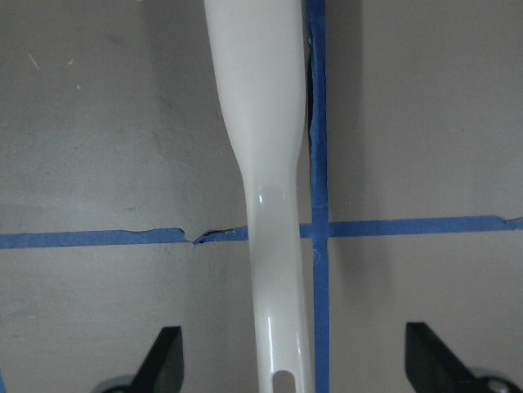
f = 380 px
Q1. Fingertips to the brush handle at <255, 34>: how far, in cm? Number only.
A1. 12

